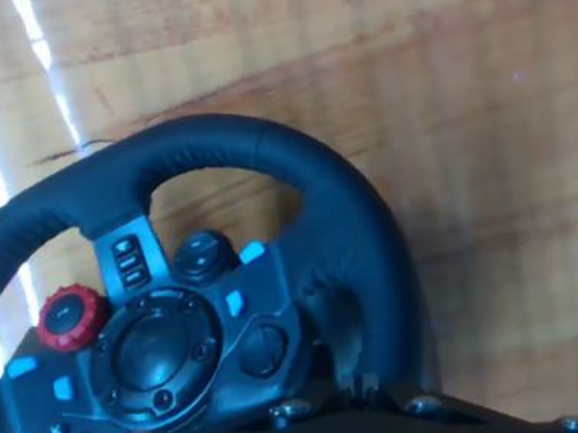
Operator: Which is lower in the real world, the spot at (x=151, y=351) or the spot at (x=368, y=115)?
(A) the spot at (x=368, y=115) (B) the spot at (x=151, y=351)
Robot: (A) the spot at (x=368, y=115)
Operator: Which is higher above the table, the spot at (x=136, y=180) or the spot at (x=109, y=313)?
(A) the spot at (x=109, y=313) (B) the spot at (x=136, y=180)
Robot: (A) the spot at (x=109, y=313)
